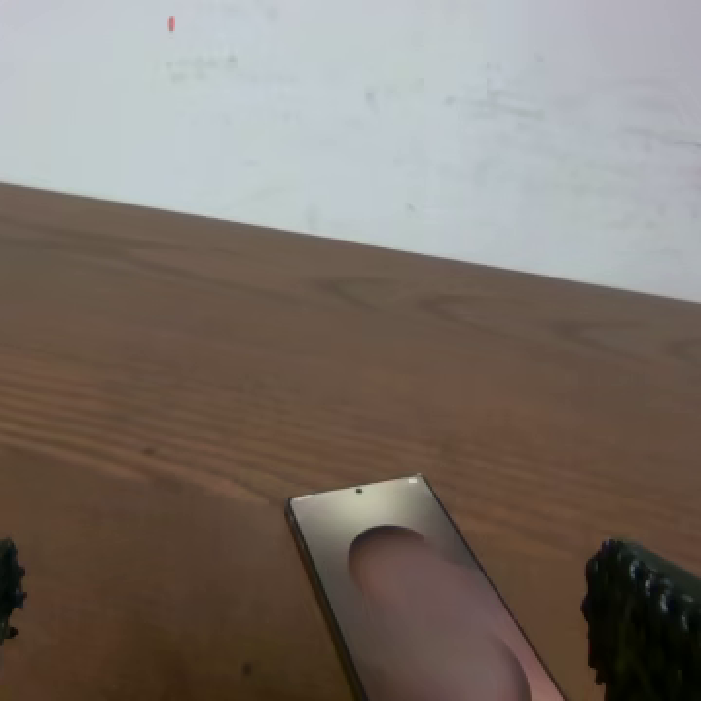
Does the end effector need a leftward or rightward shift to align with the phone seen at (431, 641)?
Right.

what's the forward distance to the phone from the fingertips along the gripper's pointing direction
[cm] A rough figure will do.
Roughly 11 centimetres.

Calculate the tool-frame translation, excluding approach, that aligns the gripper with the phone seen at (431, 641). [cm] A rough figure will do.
Right by 5 centimetres, down by 15 centimetres.

